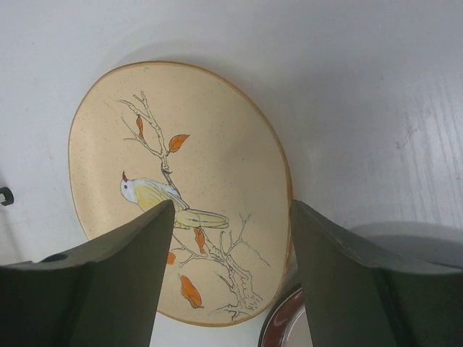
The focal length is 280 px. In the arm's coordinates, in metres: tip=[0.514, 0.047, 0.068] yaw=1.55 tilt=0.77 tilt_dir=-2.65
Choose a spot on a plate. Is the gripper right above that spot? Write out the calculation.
Plate: at (163, 130)
Where the gripper would land: (261, 188)
Gap right in the picture ≈ -0.081 m
Gap up in the picture ≈ 0.037 m
Picture right, in the arm's axes = (cos(yaw), sin(yaw)) = (cos(1.55), sin(1.55)) = (0.021, 1.000)
Picture up, in the arm's axes = (-sin(yaw), cos(yaw)) = (-1.000, 0.021)
Move = gap right · picture right + gap up · picture up = -0.081 · (0.021, 1.000) + 0.037 · (-1.000, 0.021) = (-0.039, -0.080) m
Target = tip + move = (0.514, 0.047) + (-0.039, -0.080) = (0.475, -0.033) m
Distance to move = √((-0.039)² + (-0.080)²) = 0.089 m
Lined up (within 0.02 m)? 0.089 ≥ 0.02, so no
